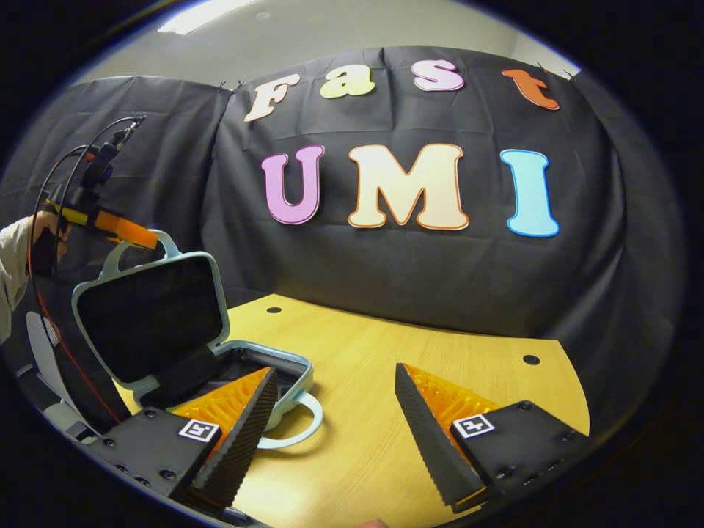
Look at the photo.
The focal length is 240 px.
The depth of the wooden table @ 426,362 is 51.4cm.
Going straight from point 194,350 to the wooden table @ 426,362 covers 53.0cm.
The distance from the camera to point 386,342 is 61.4cm.
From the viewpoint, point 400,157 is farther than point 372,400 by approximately 28.2cm.
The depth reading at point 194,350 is 36.2cm.
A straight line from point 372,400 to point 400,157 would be 74.9cm long.
